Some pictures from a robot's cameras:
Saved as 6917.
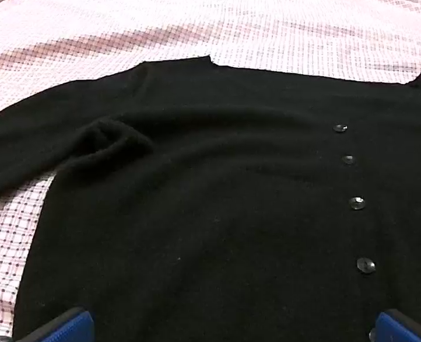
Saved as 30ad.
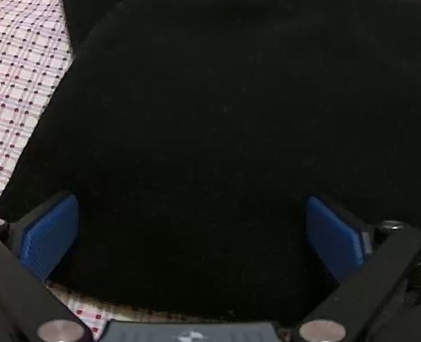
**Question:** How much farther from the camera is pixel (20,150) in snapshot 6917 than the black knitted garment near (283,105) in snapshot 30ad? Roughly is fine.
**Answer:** 15 cm

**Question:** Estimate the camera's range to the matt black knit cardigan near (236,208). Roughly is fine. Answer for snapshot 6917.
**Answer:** 29 cm

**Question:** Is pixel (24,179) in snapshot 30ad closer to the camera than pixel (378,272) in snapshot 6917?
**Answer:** yep

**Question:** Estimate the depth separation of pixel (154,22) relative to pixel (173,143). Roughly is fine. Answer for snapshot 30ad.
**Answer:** 4 cm

